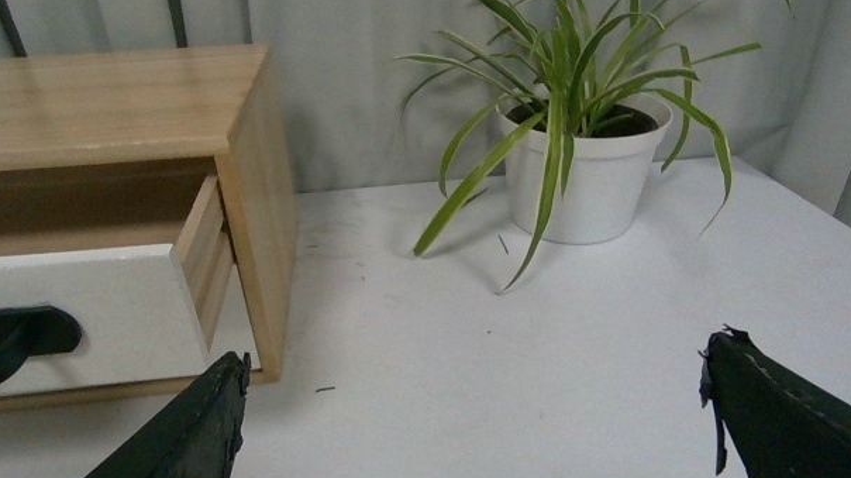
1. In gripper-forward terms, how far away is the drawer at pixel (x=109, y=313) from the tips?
~13.7 centimetres.
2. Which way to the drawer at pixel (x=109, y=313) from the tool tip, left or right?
Left.
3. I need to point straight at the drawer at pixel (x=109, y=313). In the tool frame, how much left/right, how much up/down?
Left: 15.2 centimetres, then down: 10.2 centimetres.
